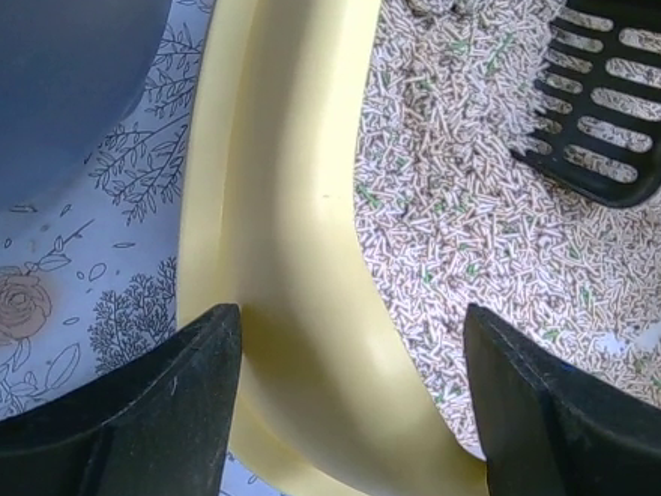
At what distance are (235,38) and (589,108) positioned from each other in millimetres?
186

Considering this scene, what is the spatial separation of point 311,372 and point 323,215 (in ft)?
0.113

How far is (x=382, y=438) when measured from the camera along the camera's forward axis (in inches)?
4.85

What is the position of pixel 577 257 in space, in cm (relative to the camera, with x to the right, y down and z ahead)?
(12.1, 0.5, 28.2)

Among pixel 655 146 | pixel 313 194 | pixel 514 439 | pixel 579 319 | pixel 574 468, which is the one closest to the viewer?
pixel 574 468

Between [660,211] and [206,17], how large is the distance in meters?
0.248

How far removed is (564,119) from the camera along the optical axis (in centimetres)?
27.1

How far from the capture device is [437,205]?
26.2 centimetres

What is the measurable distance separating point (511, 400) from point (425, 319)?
157 millimetres

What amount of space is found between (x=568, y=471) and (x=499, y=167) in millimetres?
207

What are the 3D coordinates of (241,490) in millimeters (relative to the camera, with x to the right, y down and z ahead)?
(-38, 105, 256)

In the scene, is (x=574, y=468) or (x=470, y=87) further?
(x=470, y=87)

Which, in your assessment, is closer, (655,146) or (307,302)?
(307,302)

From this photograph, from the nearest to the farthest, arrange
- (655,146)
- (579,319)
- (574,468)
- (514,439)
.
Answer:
(574,468)
(514,439)
(655,146)
(579,319)

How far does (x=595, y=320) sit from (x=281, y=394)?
20.0cm

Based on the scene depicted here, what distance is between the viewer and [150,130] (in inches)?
9.96

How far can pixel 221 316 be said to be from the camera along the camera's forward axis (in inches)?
5.14

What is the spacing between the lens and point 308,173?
4.93 inches

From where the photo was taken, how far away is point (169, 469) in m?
0.091

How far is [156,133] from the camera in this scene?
0.254 meters

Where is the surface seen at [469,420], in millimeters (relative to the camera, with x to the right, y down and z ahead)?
(62, 76, 259)

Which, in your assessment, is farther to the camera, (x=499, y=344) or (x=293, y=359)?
(x=293, y=359)

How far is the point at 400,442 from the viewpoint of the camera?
123mm
